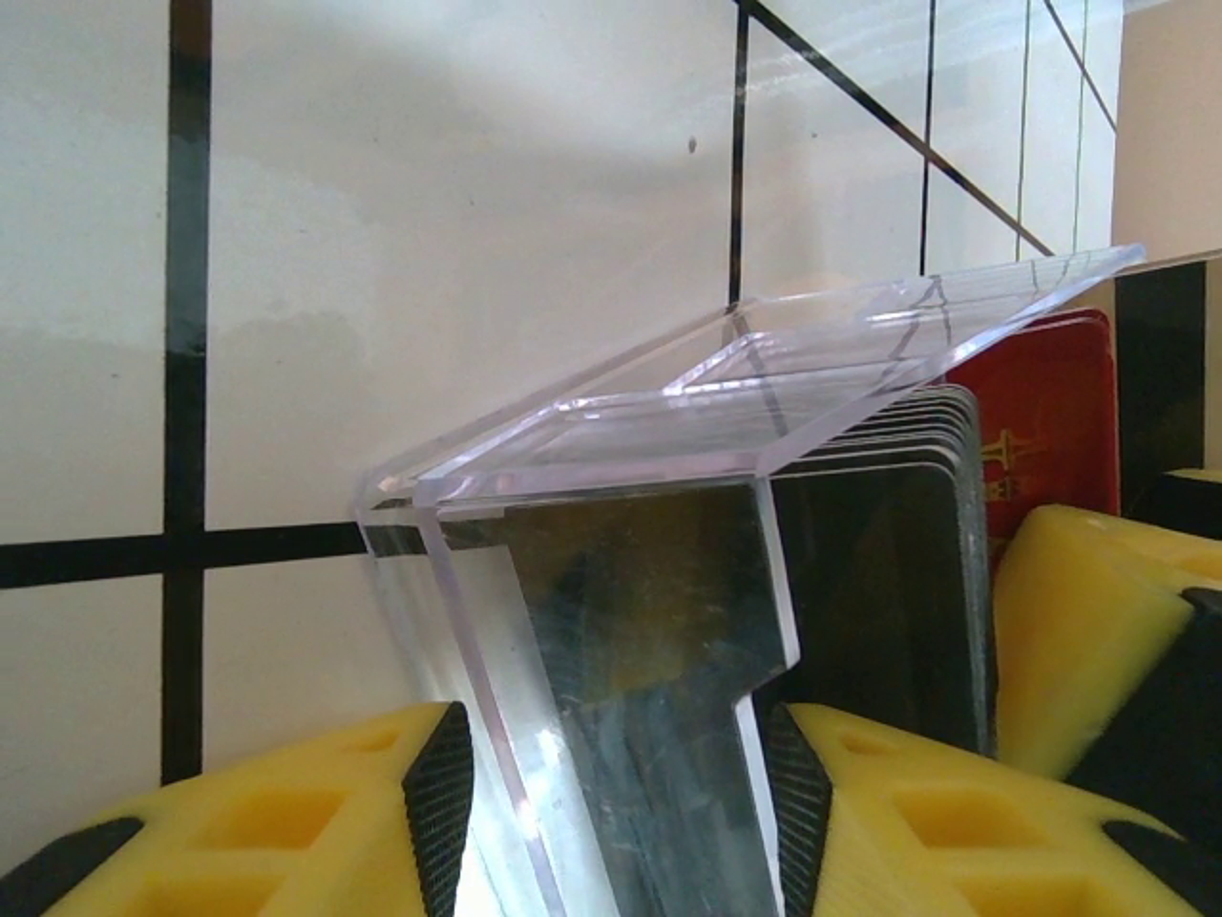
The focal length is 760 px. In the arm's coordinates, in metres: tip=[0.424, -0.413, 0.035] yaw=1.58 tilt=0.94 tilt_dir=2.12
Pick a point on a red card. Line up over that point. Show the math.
Red card: pixel (1047, 430)
Where the gripper would land: (519, 704)
Offset right in the picture ≈ 0.049 m
Offset up in the picture ≈ 0.038 m
Picture right, in the arm's axes = (cos(yaw), sin(yaw)) = (cos(1.58), sin(1.58)) = (-0.009, 1.000)
Picture up, in the arm's axes = (-sin(yaw), cos(yaw)) = (-1.000, -0.009)
Move = offset right × picture right + offset up × picture up = 0.049 × (-0.009, 1.000) + 0.038 × (-1.000, -0.009) = (-0.038, 0.049) m
Goal = tip + move = (0.424, -0.413) + (-0.038, 0.049) = (0.386, -0.364) m
Length of the move = √((-0.038)² + 0.049²) = 0.062 m
Already lined up (within 0.02 m)? 0.062 ≥ 0.02, so no
